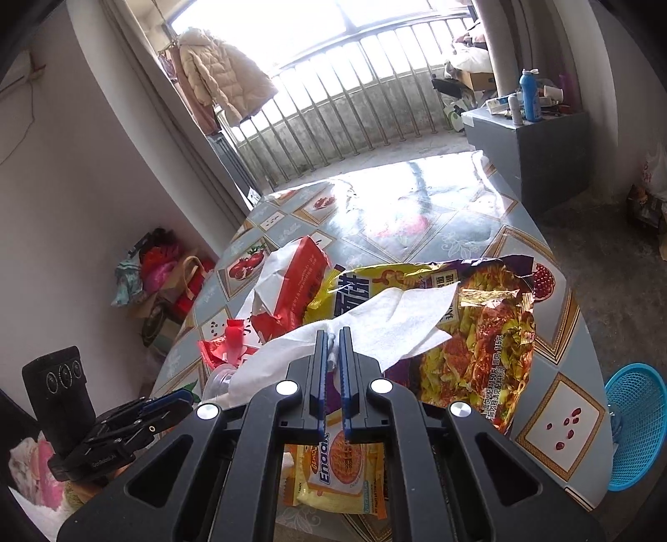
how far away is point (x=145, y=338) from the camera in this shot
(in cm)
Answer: 110.3 centimetres
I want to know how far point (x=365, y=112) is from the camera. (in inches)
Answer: 74.7 inches
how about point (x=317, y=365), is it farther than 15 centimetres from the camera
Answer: no
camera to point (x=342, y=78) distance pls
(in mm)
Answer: 1691 millimetres
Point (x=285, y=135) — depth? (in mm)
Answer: 2150 millimetres
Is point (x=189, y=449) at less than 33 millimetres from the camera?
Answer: no
